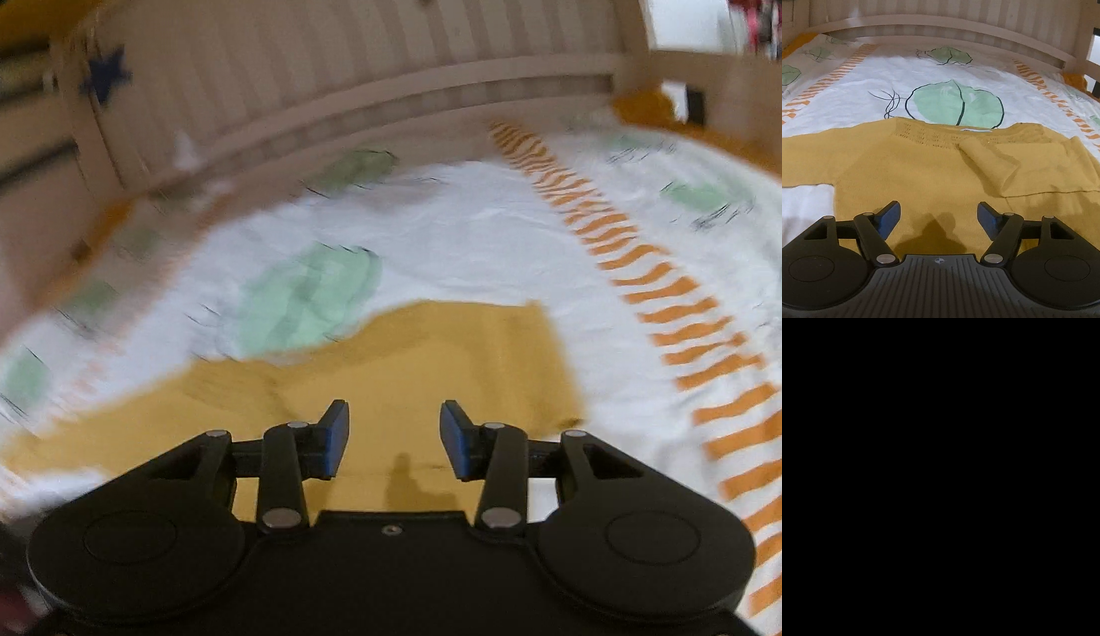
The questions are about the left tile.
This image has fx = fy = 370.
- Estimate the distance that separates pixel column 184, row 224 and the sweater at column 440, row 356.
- About 955 mm
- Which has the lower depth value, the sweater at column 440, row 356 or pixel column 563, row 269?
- The sweater at column 440, row 356
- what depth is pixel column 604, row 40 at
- About 782 mm
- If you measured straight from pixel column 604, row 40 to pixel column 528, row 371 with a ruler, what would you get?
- About 1203 mm
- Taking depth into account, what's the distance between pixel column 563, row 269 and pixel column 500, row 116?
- About 746 mm
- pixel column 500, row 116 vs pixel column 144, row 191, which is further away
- Pixel column 144, row 191
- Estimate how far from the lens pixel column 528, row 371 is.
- About 262 mm
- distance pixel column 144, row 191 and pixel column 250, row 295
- About 978 mm
